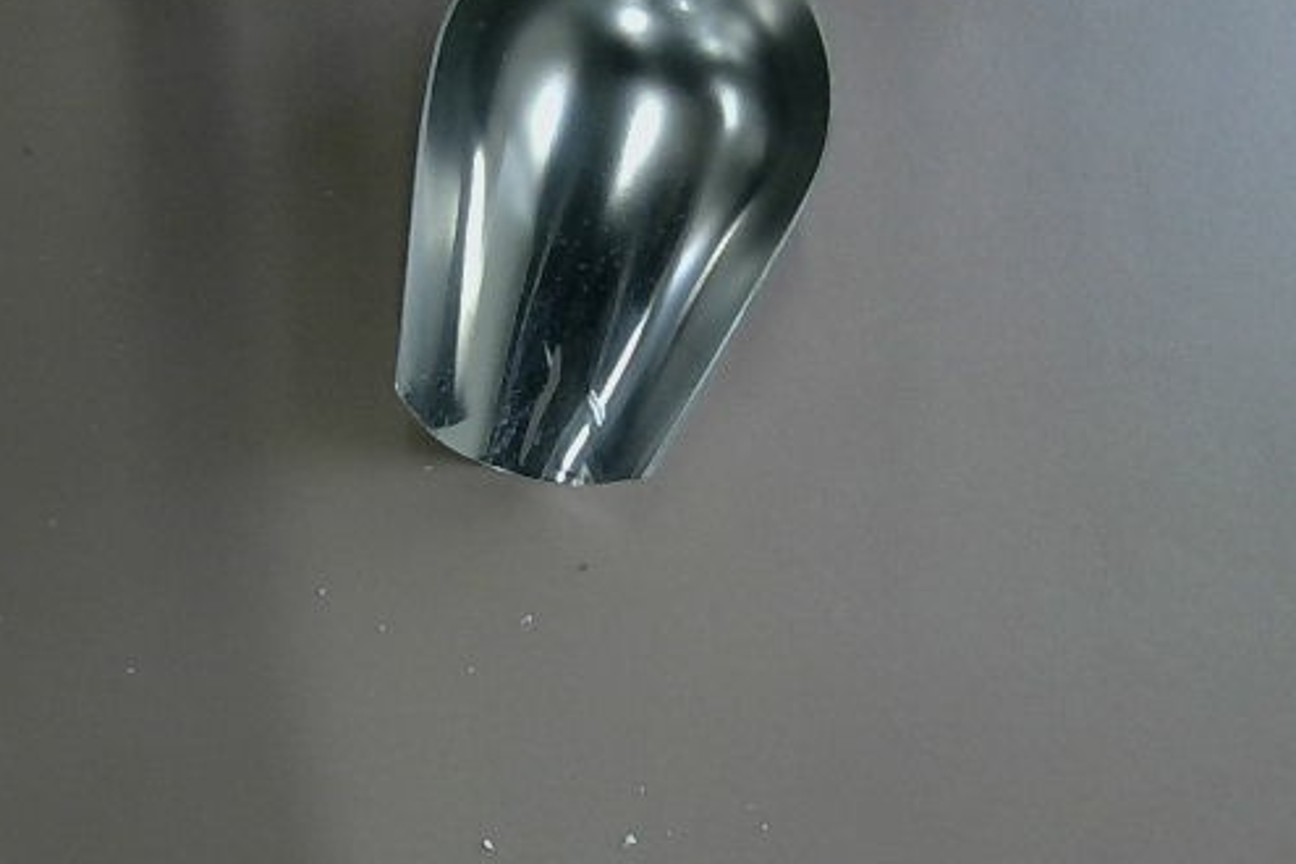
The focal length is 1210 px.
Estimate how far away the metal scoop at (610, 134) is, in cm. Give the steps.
True size ≈ 9.7 cm
Edge pixels: (423, 112), (821, 159)
Size in the image = sqrt((821 - 423)^2 + (159 - 112)^2) = 401 px
Depth = focal length * true size / size in the image = 1210 * 9.7 / 401 = 29.3 cm
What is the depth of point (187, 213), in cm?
31.7
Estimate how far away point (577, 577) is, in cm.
33.2
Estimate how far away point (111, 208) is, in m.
0.315
